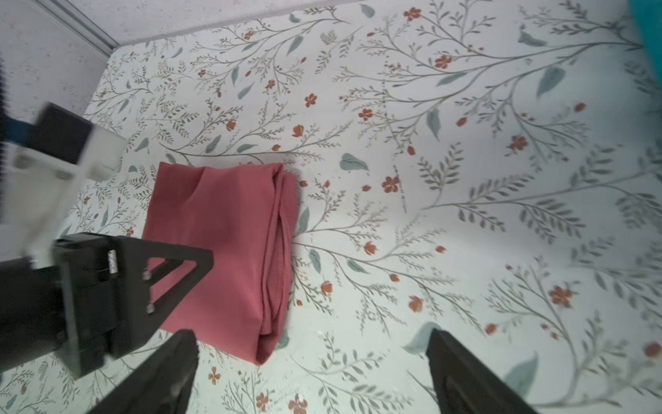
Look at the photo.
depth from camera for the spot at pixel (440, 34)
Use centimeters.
28.3
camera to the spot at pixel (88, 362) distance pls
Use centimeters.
13.8
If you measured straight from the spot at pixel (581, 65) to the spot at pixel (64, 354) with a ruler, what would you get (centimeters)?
42.3
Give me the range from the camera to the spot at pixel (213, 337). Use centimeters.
24.8
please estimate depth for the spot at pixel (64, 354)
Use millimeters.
147
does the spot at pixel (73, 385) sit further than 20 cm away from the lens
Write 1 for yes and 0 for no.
1
